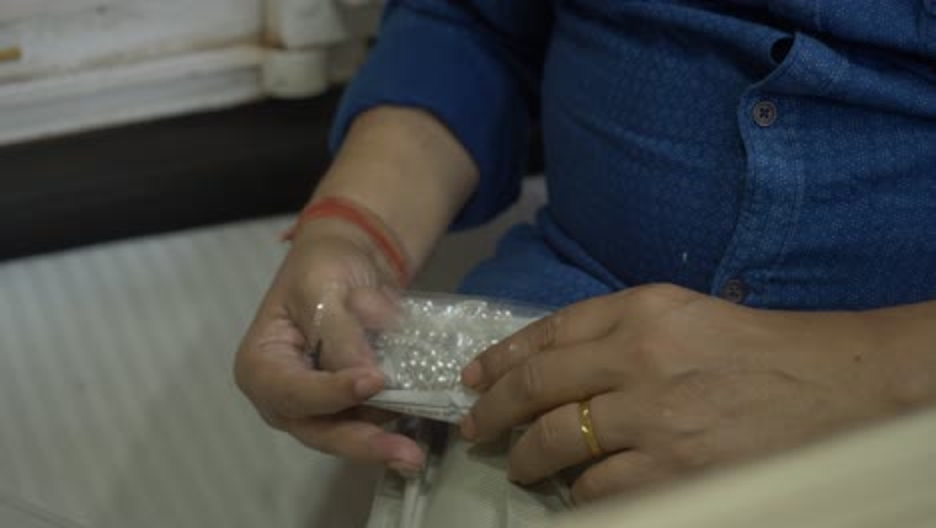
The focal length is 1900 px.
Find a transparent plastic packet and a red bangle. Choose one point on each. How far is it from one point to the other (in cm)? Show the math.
Transparent plastic packet: pixel (441, 349), depth ≈ 89.3 cm
Red bangle: pixel (359, 221), depth ≈ 96.1 cm
Gap across the image ≈ 7.5 cm
Depth gap = 96.1 - 89.3 = 6.8 cm
Straight-line distance = sqrt(gap across the image^2 + depth gap^2) = sqrt(7.5^2 + 6.8^2) = 10.1 cm
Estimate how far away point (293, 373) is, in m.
0.885
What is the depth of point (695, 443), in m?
0.800
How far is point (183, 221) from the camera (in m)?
1.242
